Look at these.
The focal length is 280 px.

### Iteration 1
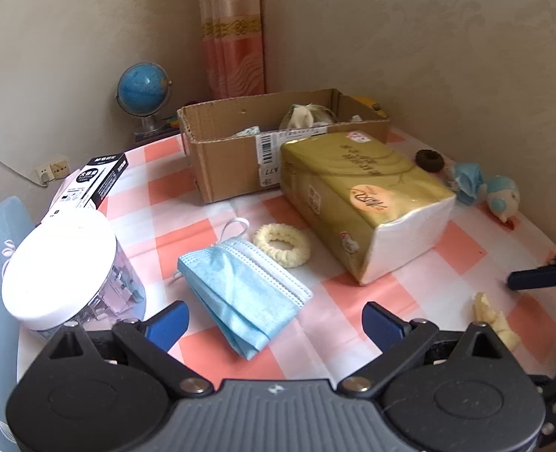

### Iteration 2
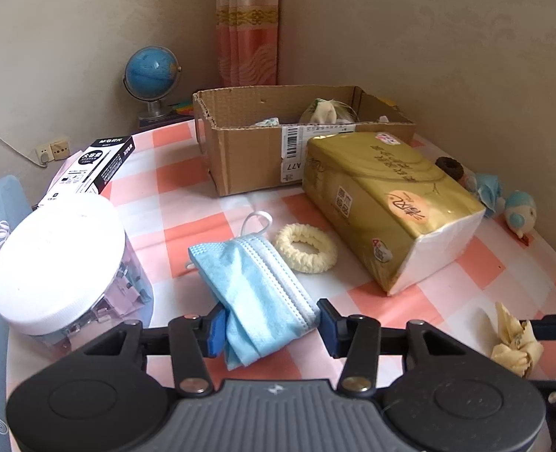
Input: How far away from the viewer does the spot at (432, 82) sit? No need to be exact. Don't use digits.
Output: fourteen inches
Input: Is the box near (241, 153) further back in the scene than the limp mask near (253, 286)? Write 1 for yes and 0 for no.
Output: 1
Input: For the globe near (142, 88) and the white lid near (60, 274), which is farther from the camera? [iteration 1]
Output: the globe
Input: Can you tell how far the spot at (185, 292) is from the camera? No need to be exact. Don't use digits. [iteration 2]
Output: seven inches
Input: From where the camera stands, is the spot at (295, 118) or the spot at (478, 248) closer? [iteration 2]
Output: the spot at (478, 248)
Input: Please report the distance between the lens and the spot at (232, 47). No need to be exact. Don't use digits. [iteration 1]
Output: twenty-seven inches
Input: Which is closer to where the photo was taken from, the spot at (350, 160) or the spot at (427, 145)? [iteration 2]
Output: the spot at (350, 160)
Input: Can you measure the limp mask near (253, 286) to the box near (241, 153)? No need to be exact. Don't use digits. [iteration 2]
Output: five inches
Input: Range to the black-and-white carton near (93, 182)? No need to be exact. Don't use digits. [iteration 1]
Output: twelve inches
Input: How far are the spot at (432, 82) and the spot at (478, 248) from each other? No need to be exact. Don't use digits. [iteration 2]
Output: twelve inches
